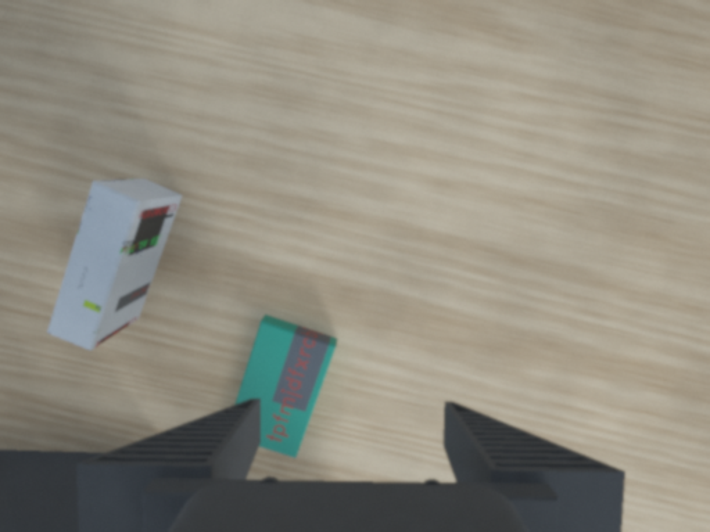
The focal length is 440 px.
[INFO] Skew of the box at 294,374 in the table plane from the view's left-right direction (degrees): 71
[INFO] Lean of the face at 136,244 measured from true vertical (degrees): 0
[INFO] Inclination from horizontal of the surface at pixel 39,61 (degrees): 0
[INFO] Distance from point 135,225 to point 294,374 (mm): 90
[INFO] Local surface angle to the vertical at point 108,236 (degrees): 90
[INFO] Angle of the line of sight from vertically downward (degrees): 13
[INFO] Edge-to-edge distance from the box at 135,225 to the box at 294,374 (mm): 52
